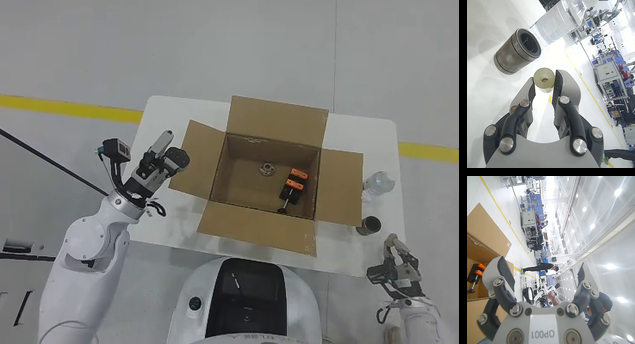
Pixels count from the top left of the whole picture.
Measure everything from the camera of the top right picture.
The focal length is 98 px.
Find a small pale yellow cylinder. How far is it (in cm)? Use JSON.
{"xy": [543, 76], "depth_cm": 11.5}
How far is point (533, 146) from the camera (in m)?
0.060
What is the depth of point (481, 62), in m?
0.153
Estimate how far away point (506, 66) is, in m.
0.165
